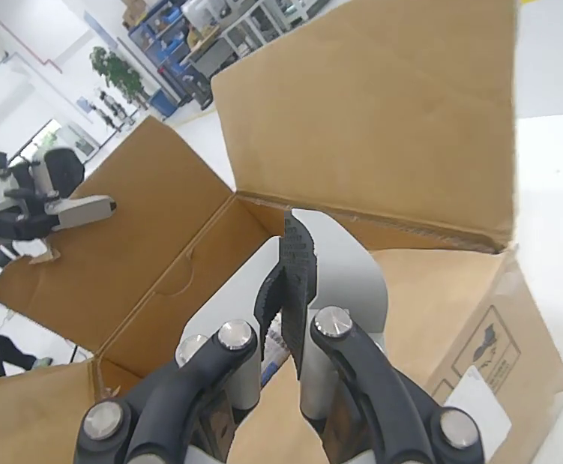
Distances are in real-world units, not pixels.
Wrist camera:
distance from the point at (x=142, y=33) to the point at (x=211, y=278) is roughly 6.33 meters
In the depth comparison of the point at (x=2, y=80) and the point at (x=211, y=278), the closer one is the point at (x=211, y=278).
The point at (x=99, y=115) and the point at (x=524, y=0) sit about 6.39 meters from each other.
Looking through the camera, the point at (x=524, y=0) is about 1.74 meters away.
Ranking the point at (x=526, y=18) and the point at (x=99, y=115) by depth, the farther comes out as the point at (x=99, y=115).
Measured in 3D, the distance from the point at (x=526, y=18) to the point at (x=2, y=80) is 7.24 meters.
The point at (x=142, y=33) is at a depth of 5.51 meters.
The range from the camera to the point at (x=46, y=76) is 5.92 meters.
